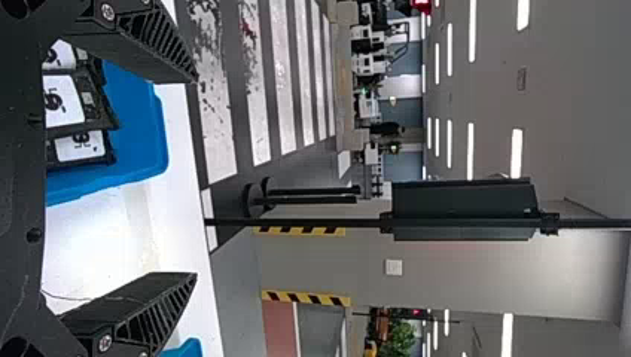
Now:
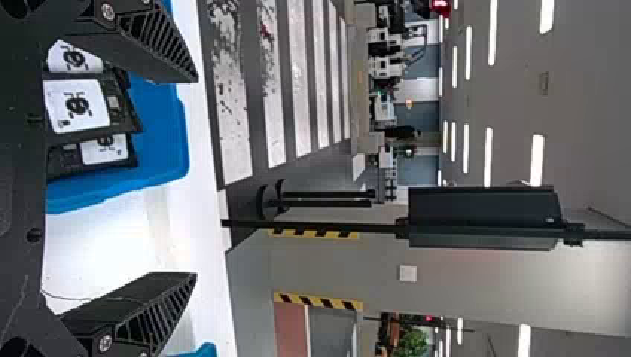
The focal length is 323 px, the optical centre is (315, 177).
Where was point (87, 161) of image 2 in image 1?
[62, 158]
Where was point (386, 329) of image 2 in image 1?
[375, 324]
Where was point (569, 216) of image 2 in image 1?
[545, 206]
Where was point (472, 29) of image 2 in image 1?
[453, 26]
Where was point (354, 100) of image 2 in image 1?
[339, 97]
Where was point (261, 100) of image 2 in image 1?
[244, 98]
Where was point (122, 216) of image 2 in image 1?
[101, 214]
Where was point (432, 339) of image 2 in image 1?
[420, 332]
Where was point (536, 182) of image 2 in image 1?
[516, 174]
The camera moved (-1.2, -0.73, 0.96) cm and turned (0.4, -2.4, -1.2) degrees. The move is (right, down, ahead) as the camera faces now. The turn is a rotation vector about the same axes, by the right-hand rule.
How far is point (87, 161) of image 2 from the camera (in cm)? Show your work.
Match in image 1: (62, 158)
Lens distortion: small
Without the rotation = (62, 158) rotated by (-0.4, 2.4, 1.2) degrees = (84, 156)
Shift in y = 156 - 161 = -5 px, too small to triangulate
Depth ≈ 39.8 cm
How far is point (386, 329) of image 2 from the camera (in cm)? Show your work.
Match in image 1: (375, 324)
Lens distortion: small
Without the rotation = (375, 324) rotated by (-0.4, 2.4, 1.2) degrees = (386, 329)
Shift in x = 386 - 386 = 0 px, too small to triangulate
Depth ≈ 957.3 cm
